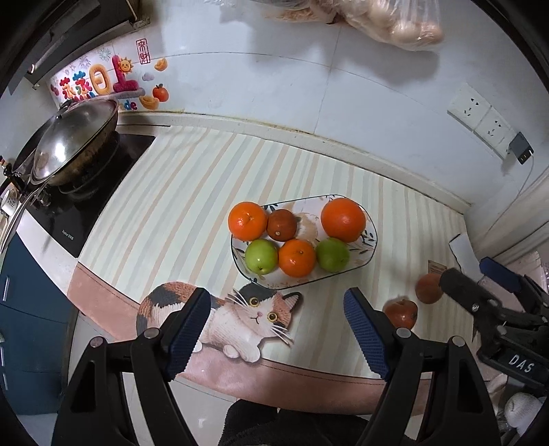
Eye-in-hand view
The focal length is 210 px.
Of the two, point 427,187 and point 411,143, which is closest to the camera? Tell me briefly.
Answer:
The nearer one is point 411,143.
What depth does the camera see point 229,89 at? Tell me briefly.
Answer:
41.0 cm from the camera.
Is point 371,221 at a shallower depth than point 260,232? Write 1 for yes and 0 for no.
Answer:
0
distance from camera to point 337,107? Tell me briefly.
Answer:
Point 337,107 sits about 39.0 cm away.
How far does point 337,107 sit from point 272,118? Tell me briefly.
Answer:
Roughly 16.3 cm in a straight line.
how far away is point 272,118 from the camera in this shot
Tell me briefly.
Answer:
Looks like 46.8 cm.
